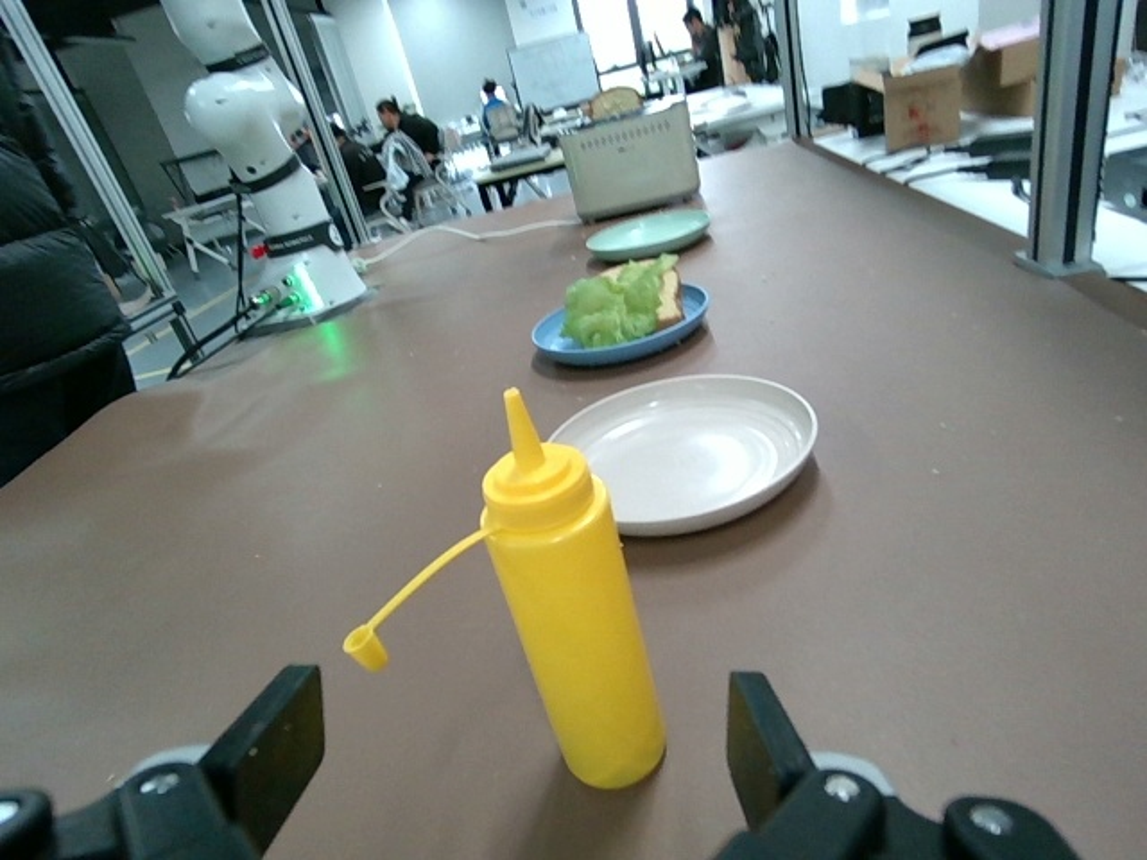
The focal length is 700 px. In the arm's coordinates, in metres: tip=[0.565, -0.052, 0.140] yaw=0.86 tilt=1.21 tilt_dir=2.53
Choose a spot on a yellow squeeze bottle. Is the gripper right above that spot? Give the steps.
Yellow squeeze bottle: pixel (574, 610)
Spot straight below the gripper: below the picture
Error right in the picture: about 0.000 m
Error up in the picture: about 0.070 m
Picture right, in the arm's axes = (cos(yaw), sin(yaw)) = (cos(0.86), sin(0.86)) = (0.652, 0.758)
Picture up, in the arm's axes = (-sin(yaw), cos(yaw)) = (-0.758, 0.652)
Move = error right * picture right + error up * picture up = 0.000 * (0.652, 0.758) + 0.070 * (-0.758, 0.652) = (-0.053, 0.046) m
New position = tip + move = (0.565, -0.052) + (-0.053, 0.046) = (0.512, -0.006) m
Length of the move = sqrt((-0.053)^2 + 0.046^2) = 0.070 m
Lined up (within 0.02 m)? 0.070 >= 0.02, so no
